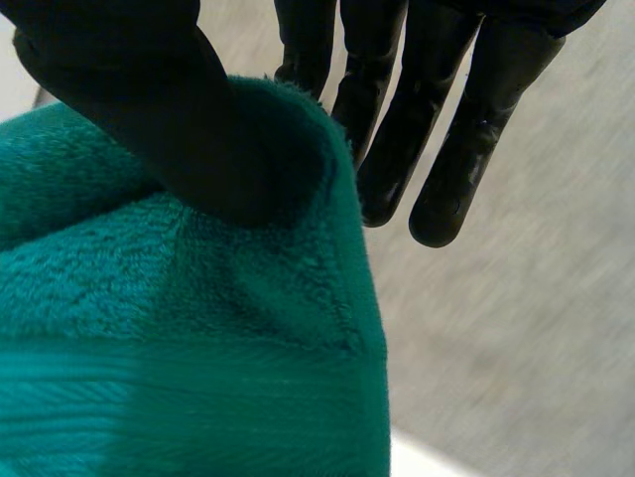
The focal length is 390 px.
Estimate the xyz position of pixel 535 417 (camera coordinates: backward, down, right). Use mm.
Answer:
(-543, 256, 310)

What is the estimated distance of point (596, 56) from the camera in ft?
1.726

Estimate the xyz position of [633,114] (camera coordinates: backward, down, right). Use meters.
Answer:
(-0.514, -0.160, 0.424)

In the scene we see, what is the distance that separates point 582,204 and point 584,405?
27.4cm

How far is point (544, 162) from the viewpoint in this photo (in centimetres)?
54.4

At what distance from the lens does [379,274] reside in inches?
23.87

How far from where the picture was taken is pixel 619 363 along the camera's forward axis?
516mm

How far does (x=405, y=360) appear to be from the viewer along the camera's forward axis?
59.3 centimetres

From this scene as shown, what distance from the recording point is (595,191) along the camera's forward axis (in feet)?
1.722

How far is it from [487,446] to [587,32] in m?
0.596

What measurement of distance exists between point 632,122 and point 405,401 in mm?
499

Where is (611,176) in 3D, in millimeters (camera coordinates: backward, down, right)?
(-520, -79, 400)

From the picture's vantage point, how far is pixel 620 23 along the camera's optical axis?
1.703 ft

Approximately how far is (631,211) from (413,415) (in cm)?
41.5

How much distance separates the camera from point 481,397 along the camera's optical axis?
562 millimetres

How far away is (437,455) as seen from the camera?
22.67 inches

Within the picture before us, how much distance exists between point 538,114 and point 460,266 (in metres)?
0.240

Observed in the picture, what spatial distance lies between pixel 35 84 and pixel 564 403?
1.086 m
